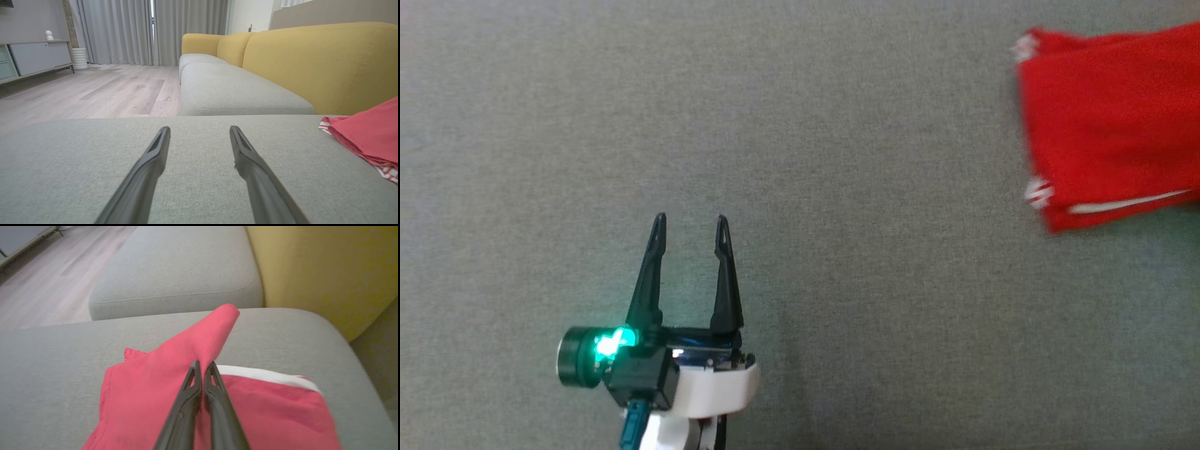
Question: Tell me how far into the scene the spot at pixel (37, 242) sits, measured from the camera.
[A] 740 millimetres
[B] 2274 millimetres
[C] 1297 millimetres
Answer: [B]

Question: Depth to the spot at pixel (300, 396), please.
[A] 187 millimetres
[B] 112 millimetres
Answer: [A]

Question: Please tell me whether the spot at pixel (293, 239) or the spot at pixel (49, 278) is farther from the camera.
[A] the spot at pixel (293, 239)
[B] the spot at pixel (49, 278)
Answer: [B]

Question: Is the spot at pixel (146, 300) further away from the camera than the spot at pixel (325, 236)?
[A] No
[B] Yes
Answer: [B]

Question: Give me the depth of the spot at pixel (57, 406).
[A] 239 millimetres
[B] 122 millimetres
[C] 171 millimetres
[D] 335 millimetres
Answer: [A]

